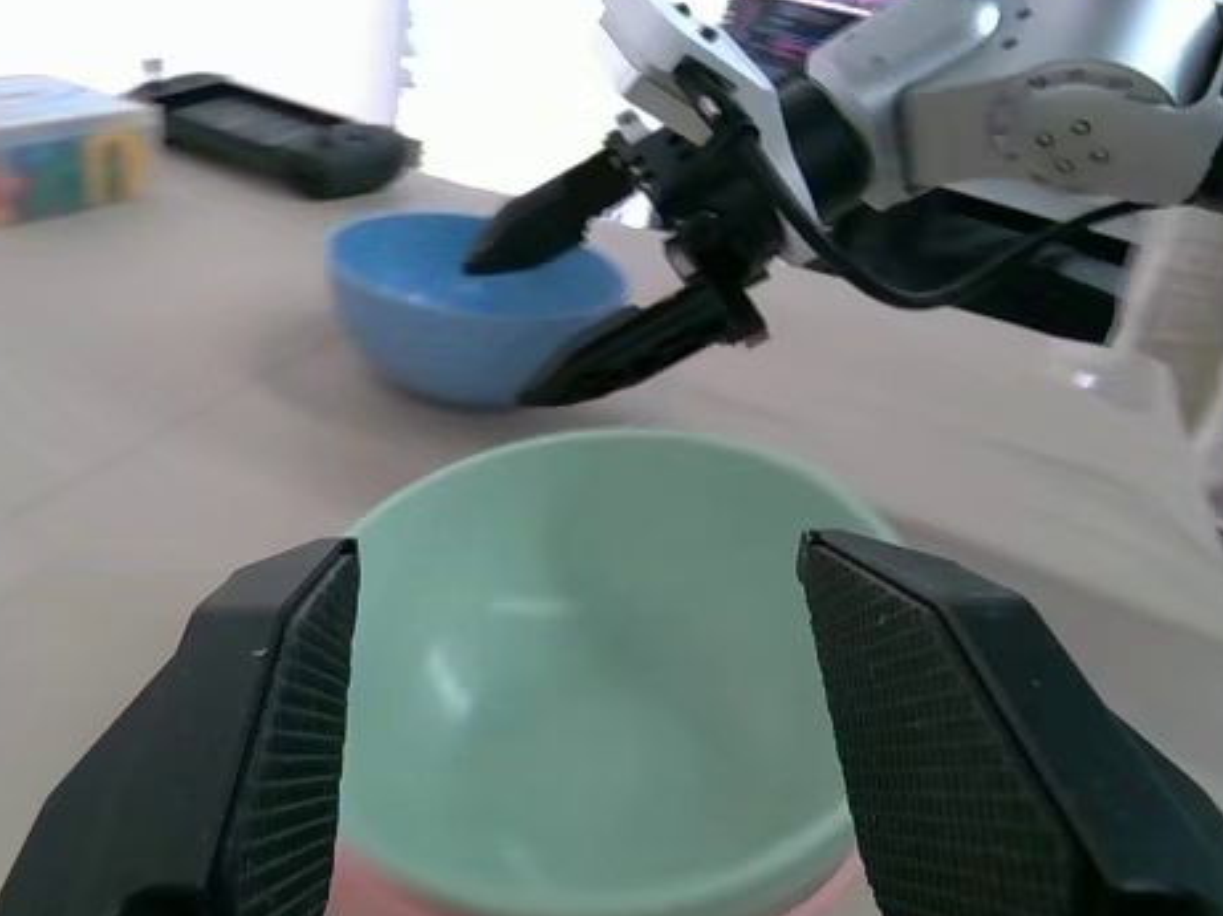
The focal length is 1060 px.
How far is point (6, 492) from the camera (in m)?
0.355
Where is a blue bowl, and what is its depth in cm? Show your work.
Location: (508, 335)
Endpoints: (331, 274), (569, 340)
Size in pixels = √((569 − 331)² + (340 − 274)²) = 247 px
Physical size ≈ 10.2 cm
Depth = focal length × physical size / size in pixels = 1060 × 10.2 / 247 = 43.8 cm
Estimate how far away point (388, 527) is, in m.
0.242
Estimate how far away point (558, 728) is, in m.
0.257
